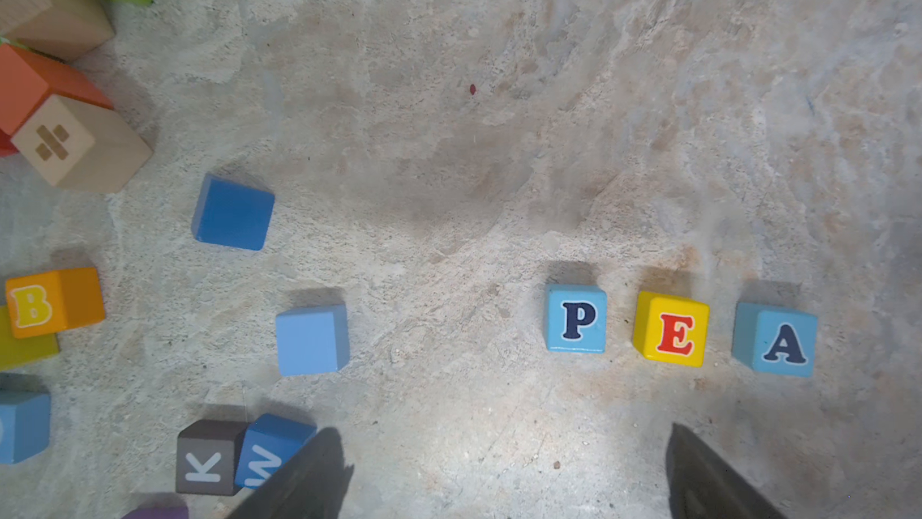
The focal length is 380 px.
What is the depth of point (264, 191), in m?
0.196
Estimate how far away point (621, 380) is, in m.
0.200
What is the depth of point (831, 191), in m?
0.197
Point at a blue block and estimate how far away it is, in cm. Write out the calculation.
Position in the image: (773, 331)
Endpoints: (770, 372), (778, 307)
Apparent size = sqrt((778 - 770)^2 + (372 - 307)^2) = 65 px
True size: about 3.0 cm
Distance = focal length * true size / apparent size = 380 * 3.0 / 65 = 17.5 cm
